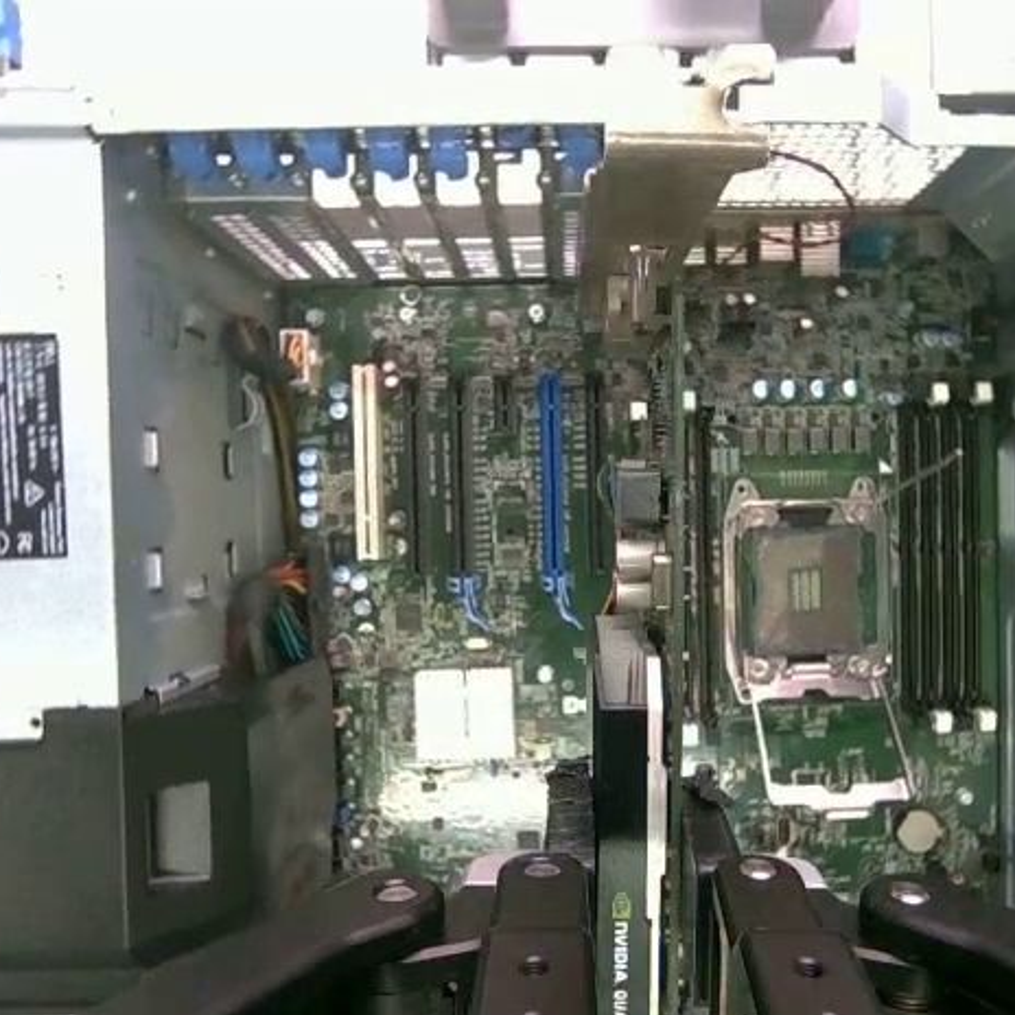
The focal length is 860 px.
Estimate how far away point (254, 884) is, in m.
0.282
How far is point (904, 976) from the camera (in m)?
0.095
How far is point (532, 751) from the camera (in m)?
0.392
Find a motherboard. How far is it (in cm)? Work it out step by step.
Position in the image: (762, 482)
Edges: (326, 601), (991, 548)
Span in the image = √((991 − 326)² + (601 − 548)²) = 667 px
Physical span ≈ 30.6 cm
Depth = focal length × physical span / span in the image = 860 × 30.6 / 667 = 39.5 cm
